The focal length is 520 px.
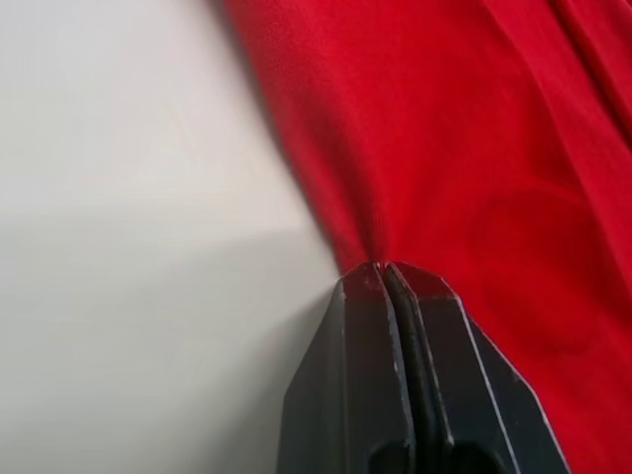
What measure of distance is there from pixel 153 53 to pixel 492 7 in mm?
95

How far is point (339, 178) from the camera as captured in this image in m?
0.098

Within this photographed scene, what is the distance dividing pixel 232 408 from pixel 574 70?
0.454 ft

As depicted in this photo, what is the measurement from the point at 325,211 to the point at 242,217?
1.5 centimetres

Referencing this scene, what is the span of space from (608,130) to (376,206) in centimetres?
9.1

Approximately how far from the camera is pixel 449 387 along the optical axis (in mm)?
60

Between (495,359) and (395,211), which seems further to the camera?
(395,211)

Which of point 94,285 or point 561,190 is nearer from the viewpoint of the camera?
point 94,285

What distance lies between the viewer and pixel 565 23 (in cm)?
15.9

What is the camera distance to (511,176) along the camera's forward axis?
0.117 m

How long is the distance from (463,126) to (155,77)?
0.067 metres

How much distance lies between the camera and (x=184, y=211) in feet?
0.299

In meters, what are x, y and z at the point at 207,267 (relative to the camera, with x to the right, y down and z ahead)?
(-0.018, 0.005, 0.089)

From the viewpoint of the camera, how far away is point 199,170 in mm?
95

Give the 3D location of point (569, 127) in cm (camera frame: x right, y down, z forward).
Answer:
(6.5, -2.8, 13.1)

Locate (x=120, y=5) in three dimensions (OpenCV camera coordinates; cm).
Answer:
(-3.7, -4.4, 9.8)

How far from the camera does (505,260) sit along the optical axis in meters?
0.110

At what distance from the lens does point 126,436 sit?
7.5cm

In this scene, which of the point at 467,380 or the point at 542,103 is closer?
the point at 467,380

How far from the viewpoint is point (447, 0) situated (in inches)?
5.30

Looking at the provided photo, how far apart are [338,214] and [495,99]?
0.057 m
